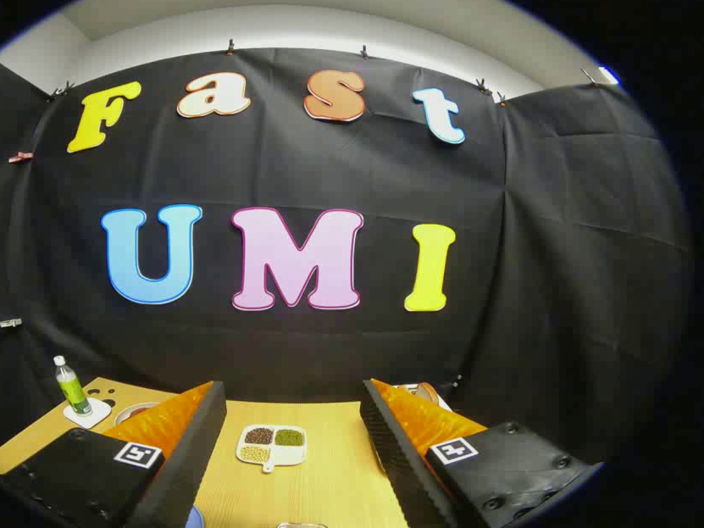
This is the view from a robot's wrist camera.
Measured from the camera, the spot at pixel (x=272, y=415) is 0.632 m away.
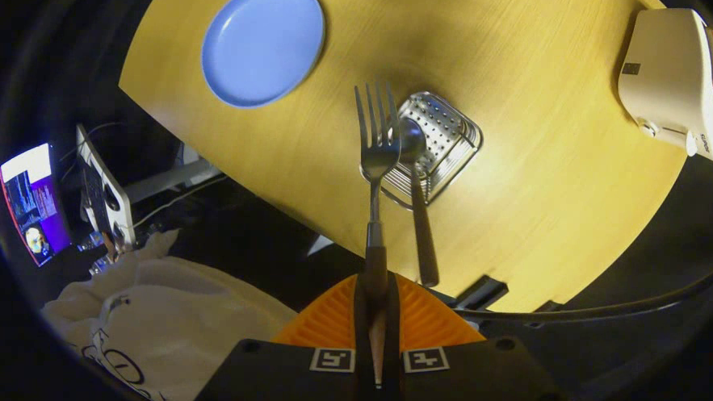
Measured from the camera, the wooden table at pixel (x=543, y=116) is 0.235 m away.
